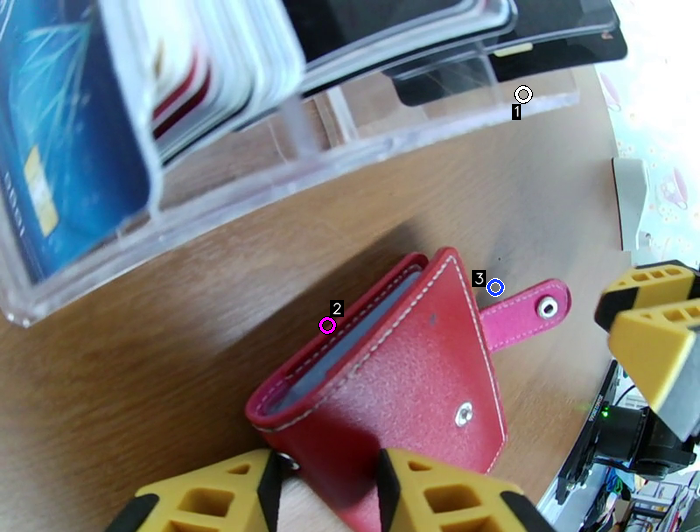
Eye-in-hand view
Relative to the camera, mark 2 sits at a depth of 0.10 m.
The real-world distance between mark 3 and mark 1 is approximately 0.12 m.
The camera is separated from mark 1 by 0.17 m.
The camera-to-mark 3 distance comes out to 0.15 m.
